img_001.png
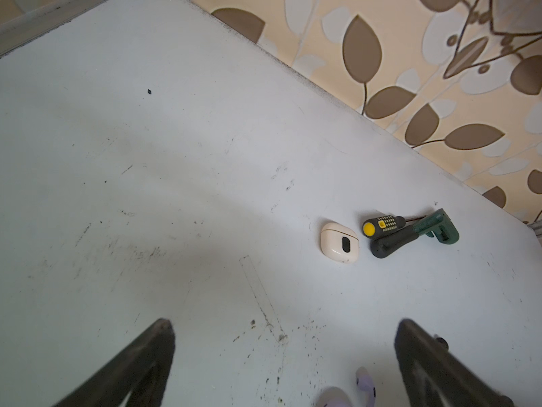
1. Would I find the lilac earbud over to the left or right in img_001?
Right
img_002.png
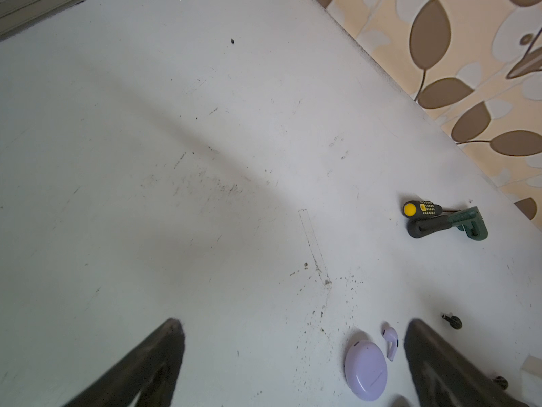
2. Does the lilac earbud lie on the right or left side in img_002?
Right
